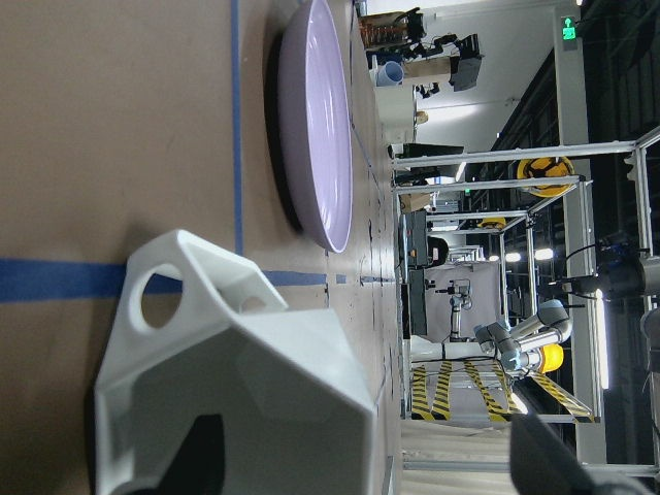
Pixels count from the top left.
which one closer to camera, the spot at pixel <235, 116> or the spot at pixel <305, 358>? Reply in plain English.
The spot at pixel <305, 358> is nearer.
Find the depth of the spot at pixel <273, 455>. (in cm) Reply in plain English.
Its depth is about 13.0 cm.
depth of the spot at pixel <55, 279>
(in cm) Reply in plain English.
Depth: 12.3 cm.
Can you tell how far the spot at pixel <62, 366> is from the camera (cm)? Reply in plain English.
About 12.4 cm from the camera.
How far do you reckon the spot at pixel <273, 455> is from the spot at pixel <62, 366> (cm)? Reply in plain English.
I get 6.0 cm.
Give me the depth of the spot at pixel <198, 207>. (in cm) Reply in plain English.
The spot at pixel <198, 207> sits about 20.6 cm away.
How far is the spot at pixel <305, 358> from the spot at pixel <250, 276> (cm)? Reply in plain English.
Best guess: 8.3 cm.
